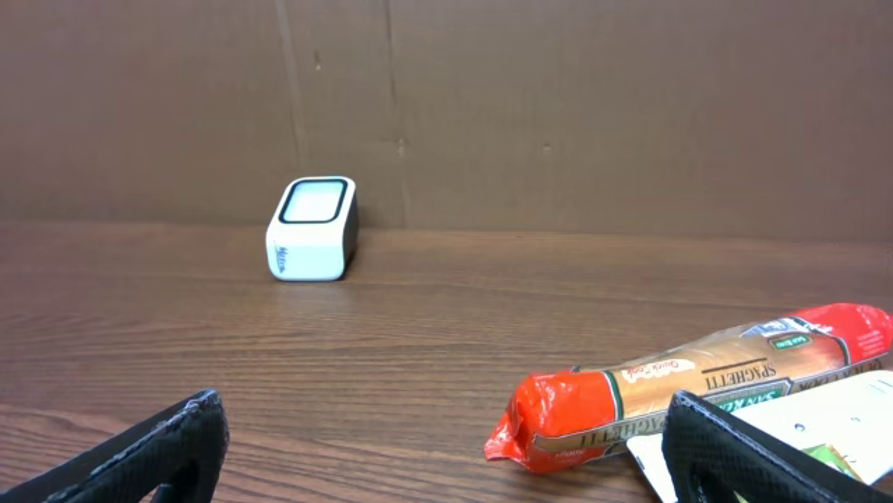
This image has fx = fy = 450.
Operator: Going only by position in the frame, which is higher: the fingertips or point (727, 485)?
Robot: The fingertips
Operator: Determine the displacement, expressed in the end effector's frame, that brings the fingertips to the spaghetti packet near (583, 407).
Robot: Right: 8.1 centimetres, down: 12.0 centimetres, forward: 12.9 centimetres
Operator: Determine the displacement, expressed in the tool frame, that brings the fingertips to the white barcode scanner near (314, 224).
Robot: Left: 14.8 centimetres, down: 11.6 centimetres, forward: 40.7 centimetres
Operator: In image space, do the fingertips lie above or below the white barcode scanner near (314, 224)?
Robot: Below
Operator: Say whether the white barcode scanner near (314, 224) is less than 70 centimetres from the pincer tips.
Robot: Yes
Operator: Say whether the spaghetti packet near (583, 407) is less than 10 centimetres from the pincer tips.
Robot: No
